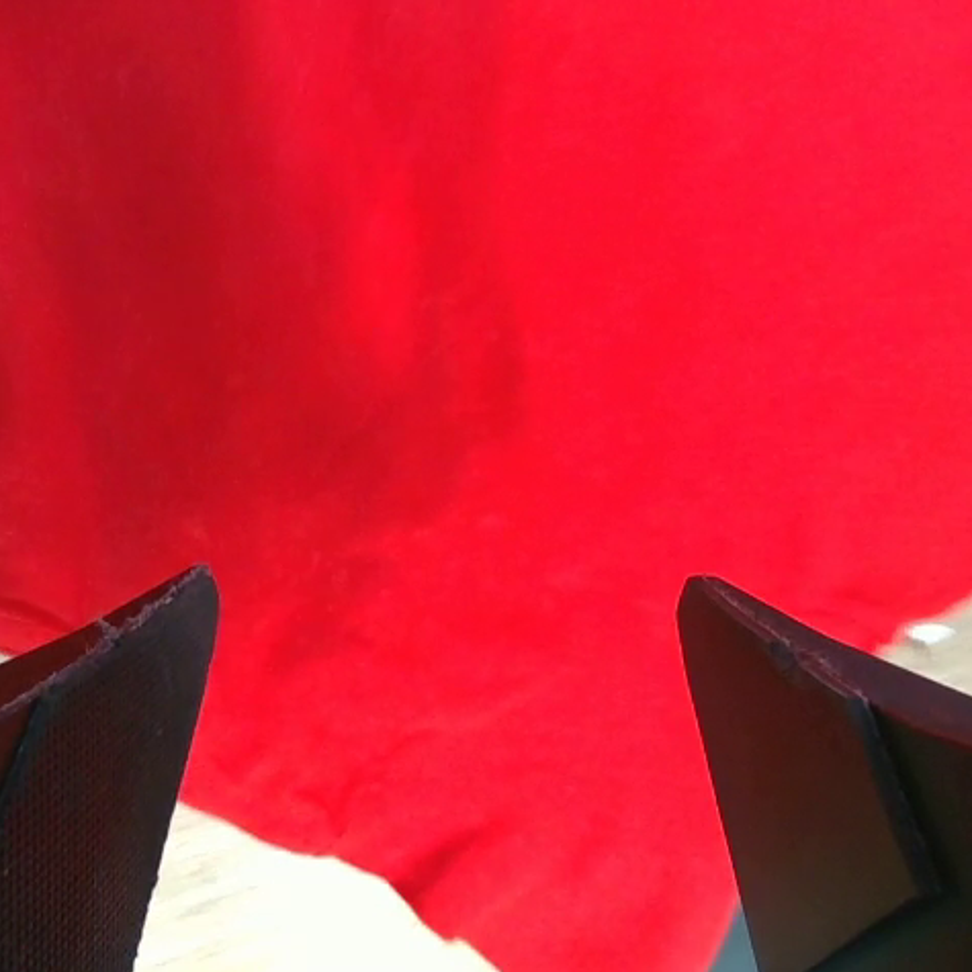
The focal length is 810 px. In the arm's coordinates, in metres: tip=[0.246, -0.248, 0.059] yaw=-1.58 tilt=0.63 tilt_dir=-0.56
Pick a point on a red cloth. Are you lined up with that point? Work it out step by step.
Red cloth: at (467, 322)
Going straight down, the gripper lands at: (387, 511)
Offset right in the image ≈ 0.019 m
Offset up in the image ≈ 0.043 m
Image right, in the arm's axes = (cos(yaw), sin(yaw)) = (cos(-1.58), sin(-1.58)) = (-0.009, -1.000)
Image up, in the arm's axes = (-sin(yaw), cos(yaw)) = (1.000, -0.009)
Move = offset right · image right + offset up · image up = 0.019 · (-0.009, -1.000) + 0.043 · (1.000, -0.009) = (0.043, -0.019) m
New position = tip + move = (0.246, -0.248) + (0.043, -0.019) = (0.289, -0.267) m
Distance to move = √(0.043² + (-0.019)²) = 0.047 m
Lined up (within 0.02 m)? 0.047 ≥ 0.02, so no
